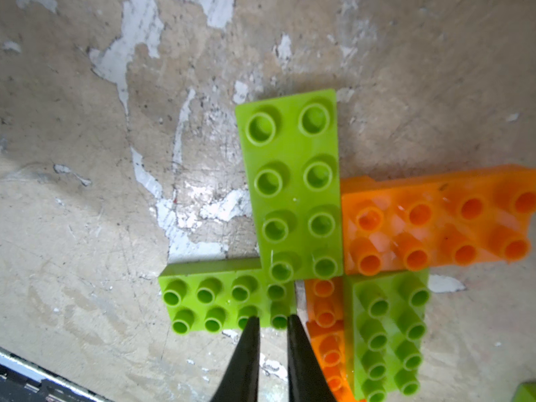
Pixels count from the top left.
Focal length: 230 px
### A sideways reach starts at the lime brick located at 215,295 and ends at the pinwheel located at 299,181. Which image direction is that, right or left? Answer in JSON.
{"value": "right"}

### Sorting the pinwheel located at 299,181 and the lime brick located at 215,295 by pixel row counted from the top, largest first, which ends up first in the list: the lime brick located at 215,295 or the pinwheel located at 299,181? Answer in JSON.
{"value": "the lime brick"}

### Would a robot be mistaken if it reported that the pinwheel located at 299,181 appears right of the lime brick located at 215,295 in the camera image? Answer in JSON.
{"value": "no"}

